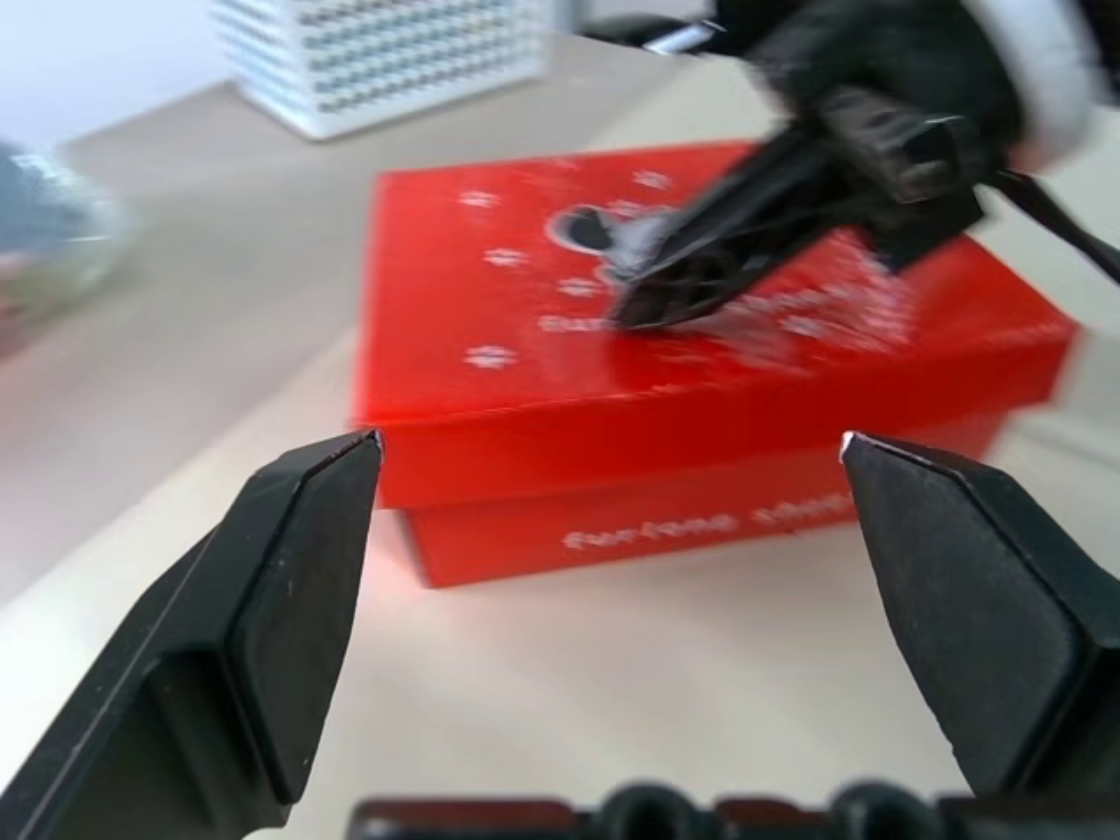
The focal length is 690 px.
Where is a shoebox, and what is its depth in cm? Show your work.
Position in the image: (557, 441)
Opposite edges: (358, 385), (1063, 316)
Apparent span = √((1063 - 358)² + (385 - 316)²) = 708 px
Actual span ≈ 20.0 cm
Depth = focal length × actual span / apparent span = 690 × 20.0 / 708 = 19.5 cm
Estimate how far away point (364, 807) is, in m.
0.053
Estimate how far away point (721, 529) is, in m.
0.220
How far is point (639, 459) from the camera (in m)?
0.187
